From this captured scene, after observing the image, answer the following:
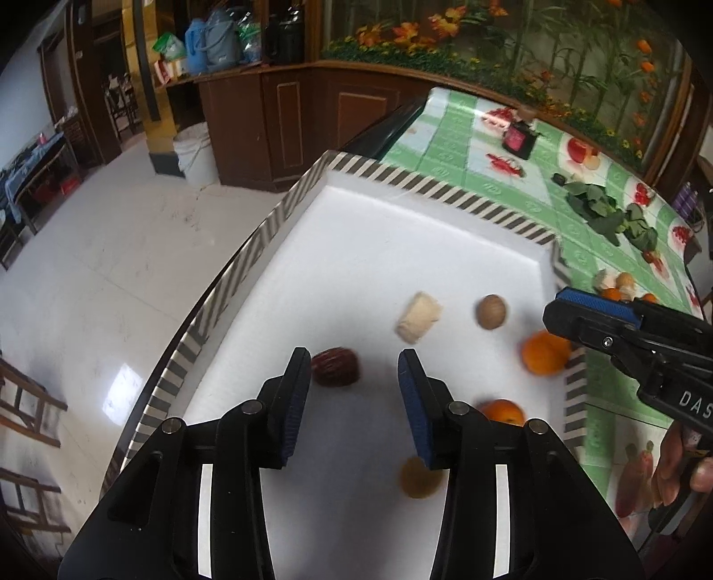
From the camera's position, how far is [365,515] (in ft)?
0.345

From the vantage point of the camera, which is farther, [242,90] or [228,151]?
[228,151]

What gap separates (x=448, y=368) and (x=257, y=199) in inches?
59.30

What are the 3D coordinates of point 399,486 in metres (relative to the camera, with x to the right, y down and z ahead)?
(0.024, 0.100, 0.114)

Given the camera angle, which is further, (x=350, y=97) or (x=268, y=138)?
(x=268, y=138)

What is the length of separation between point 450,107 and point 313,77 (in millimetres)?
906

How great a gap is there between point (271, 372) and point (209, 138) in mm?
1684

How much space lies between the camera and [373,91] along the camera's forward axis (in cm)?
98.8

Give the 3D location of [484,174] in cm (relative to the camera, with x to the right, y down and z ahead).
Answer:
(17.4, -15.5, 31.1)

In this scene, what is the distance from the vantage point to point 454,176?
11.73 inches

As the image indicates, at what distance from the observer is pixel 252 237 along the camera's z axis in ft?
0.485

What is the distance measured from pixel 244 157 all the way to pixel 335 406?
1.525 metres

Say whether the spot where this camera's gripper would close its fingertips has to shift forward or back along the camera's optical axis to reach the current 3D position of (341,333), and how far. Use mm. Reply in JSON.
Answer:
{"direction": "forward", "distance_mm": 33}

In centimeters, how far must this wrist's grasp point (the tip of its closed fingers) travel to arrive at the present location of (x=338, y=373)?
1.3

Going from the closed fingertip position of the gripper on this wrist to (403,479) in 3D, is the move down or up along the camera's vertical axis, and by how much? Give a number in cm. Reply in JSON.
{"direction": "down", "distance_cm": 5.4}

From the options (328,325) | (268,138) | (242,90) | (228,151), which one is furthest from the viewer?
(228,151)

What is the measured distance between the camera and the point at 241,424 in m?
0.069

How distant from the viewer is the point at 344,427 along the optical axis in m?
0.132

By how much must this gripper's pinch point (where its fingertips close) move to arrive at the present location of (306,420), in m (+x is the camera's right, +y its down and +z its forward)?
(-0.025, 0.033, 0.002)

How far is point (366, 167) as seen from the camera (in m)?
0.216

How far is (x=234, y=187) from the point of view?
1.477 meters

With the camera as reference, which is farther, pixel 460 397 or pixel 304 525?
pixel 460 397

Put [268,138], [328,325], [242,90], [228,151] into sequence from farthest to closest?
[228,151]
[268,138]
[242,90]
[328,325]

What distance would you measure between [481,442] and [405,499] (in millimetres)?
84

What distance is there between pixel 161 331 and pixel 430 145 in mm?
1155

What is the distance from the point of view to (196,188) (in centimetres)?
149.0

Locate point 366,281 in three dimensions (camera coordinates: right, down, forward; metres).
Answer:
(0.009, -0.007, 0.187)
